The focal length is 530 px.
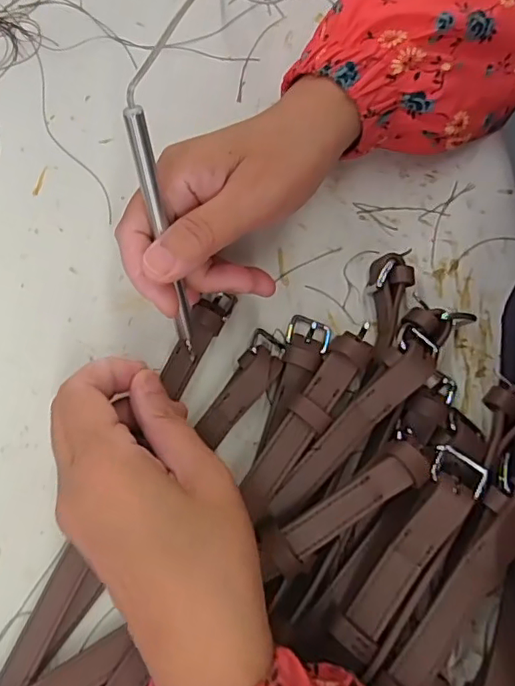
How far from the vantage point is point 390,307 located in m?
0.30

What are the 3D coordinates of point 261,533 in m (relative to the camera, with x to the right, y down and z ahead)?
(-0.003, 0.084, 0.275)

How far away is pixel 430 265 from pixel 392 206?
0.04 meters

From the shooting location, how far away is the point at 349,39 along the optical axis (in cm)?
25.8

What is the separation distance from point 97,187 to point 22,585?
0.714ft

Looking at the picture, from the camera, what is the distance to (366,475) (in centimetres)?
27.7

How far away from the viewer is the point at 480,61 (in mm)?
277

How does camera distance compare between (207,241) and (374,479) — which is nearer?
(207,241)

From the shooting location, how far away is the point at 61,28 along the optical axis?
30.0 cm

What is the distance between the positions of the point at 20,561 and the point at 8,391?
8.5cm

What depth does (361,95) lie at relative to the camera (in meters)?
0.26

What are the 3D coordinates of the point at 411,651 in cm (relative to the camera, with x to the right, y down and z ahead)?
(6.0, 12.8, 28.5)

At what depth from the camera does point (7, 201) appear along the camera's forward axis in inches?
11.57

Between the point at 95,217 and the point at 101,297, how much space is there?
1.93 inches

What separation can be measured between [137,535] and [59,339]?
0.12 m

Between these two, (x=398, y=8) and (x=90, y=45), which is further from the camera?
(x=90, y=45)

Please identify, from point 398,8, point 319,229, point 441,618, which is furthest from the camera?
point 319,229

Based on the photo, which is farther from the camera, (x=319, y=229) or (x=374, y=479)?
(x=319, y=229)

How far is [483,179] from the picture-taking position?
0.33 m

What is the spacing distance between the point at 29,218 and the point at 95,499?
0.17 meters

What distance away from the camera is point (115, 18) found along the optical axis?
12.15 inches

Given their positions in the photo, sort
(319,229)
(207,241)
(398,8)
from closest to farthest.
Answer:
(207,241), (398,8), (319,229)

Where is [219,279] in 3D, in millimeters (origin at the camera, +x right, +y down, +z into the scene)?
(-20, -33, 262)
